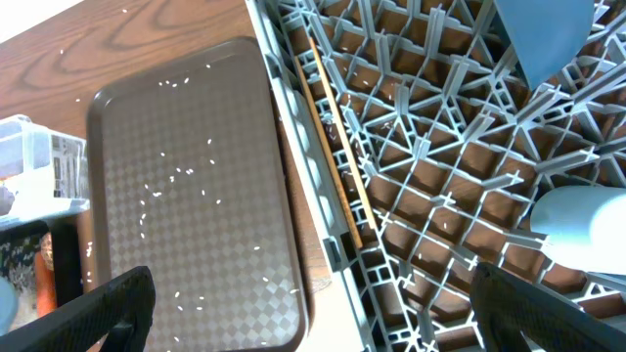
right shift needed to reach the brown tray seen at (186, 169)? no
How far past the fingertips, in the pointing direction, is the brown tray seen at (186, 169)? roughly 32.7 centimetres
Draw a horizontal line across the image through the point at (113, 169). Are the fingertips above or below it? below
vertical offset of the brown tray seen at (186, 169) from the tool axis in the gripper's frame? down by 10.4 centimetres
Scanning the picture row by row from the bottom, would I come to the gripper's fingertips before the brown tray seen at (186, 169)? yes
